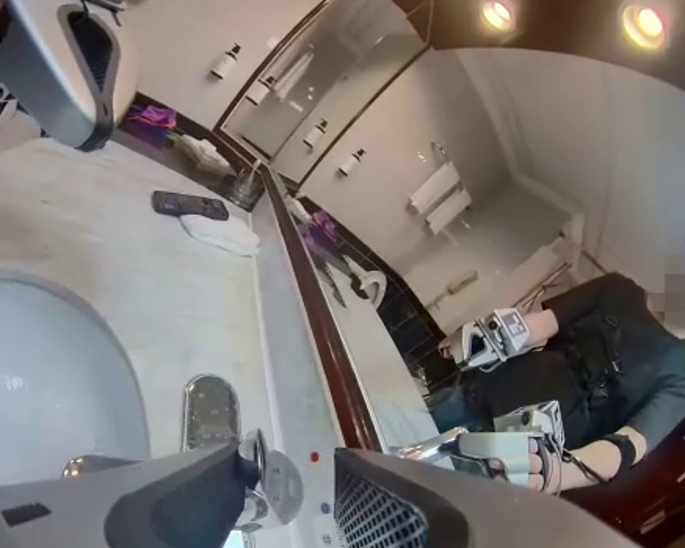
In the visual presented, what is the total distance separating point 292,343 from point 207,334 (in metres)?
0.119

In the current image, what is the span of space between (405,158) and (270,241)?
4.030 feet

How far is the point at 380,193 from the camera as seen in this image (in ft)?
4.967

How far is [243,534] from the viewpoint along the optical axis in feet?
0.387

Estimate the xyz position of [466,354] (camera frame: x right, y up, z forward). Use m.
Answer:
(0.226, -0.134, 0.396)

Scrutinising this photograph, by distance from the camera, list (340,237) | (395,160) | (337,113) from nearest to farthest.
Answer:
(337,113)
(395,160)
(340,237)

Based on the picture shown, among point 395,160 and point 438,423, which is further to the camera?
point 395,160

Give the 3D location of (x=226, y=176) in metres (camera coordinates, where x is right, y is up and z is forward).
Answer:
(-0.443, 0.412, 0.869)

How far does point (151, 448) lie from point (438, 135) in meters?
1.789

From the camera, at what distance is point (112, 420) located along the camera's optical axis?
0.386 feet

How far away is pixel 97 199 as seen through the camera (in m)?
0.285

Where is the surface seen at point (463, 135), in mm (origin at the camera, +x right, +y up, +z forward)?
(787, 902, 1441)

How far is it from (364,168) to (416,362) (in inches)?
58.70

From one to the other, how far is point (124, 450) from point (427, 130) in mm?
1753

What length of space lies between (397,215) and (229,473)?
5.560 ft

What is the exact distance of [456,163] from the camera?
1524 millimetres

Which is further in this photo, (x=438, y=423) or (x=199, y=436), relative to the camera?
(x=438, y=423)

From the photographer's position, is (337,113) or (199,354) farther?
(337,113)

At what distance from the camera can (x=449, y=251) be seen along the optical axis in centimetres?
182.1

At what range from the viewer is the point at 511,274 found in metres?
1.487

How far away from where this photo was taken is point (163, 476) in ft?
0.133

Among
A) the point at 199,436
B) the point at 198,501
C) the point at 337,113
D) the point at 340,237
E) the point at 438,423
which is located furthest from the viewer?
the point at 340,237

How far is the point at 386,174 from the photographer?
1.450 metres
